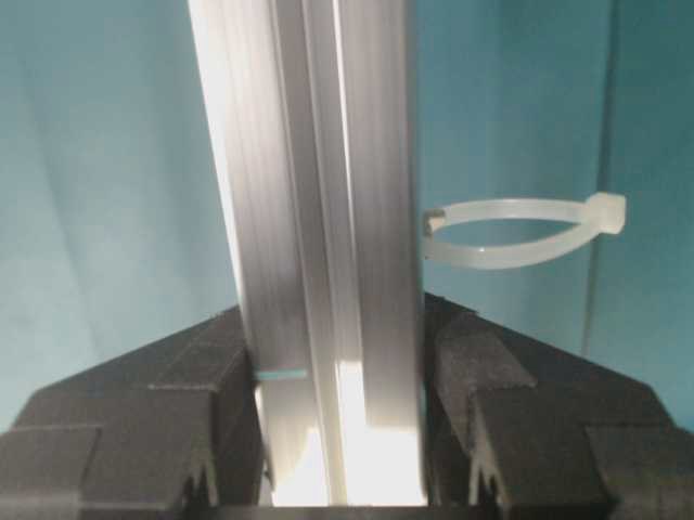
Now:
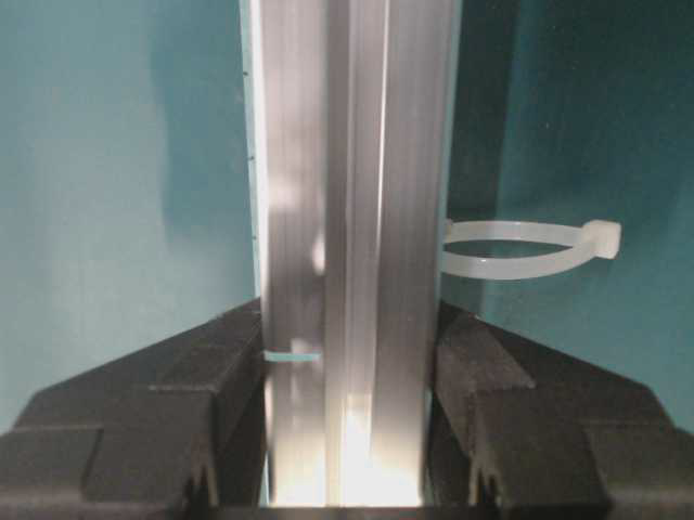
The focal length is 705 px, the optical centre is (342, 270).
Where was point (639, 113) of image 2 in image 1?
out of view
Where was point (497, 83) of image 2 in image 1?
out of view
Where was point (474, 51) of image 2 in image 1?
out of view
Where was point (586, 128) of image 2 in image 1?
out of view
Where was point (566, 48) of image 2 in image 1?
out of view
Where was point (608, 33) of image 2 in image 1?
out of view
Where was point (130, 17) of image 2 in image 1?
out of view
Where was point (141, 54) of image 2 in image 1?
out of view
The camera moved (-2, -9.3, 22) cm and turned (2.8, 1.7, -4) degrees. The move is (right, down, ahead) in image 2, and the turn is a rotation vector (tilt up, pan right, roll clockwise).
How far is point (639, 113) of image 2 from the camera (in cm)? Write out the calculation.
Same point in image 1: out of view, so can't triangulate
Depth: about 16.4 cm
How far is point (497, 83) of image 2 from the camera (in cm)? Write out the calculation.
Same point in image 1: out of view, so can't triangulate
Depth: about 16.2 cm
